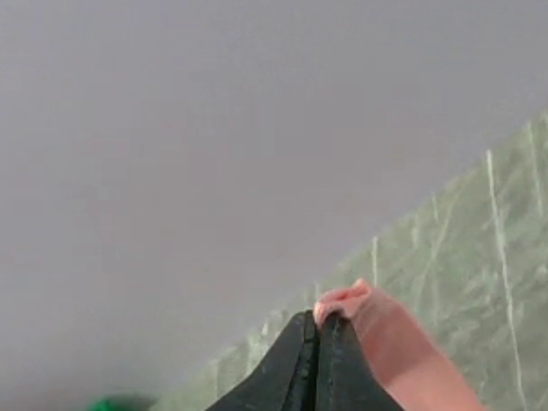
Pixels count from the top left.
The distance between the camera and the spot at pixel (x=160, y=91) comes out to 21.0 inches.
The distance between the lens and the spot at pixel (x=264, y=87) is 21.5 inches.
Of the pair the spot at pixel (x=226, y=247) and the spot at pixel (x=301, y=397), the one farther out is the spot at pixel (x=226, y=247).
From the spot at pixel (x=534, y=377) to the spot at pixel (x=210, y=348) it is 17.3 inches.
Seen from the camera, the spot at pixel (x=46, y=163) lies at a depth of 22.7 inches.
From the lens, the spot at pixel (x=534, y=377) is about 21.5 inches away.
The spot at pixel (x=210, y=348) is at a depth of 34.6 inches.
